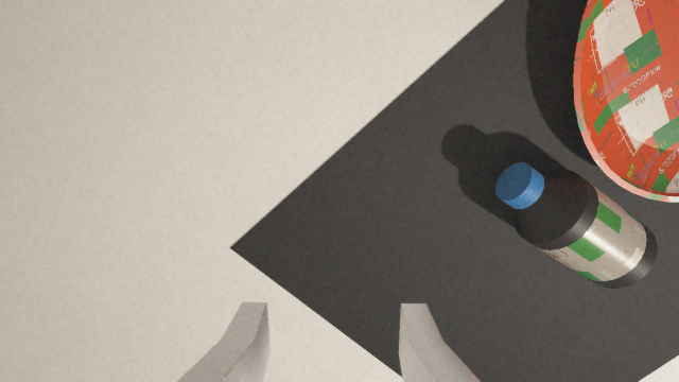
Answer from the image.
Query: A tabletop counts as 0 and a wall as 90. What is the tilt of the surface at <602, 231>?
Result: about 15°
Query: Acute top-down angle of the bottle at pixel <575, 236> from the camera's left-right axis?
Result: about 35°
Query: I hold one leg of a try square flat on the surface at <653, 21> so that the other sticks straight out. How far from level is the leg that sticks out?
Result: about 90°
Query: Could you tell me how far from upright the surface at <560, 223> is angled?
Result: about 55°
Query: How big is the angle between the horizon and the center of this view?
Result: about 62°
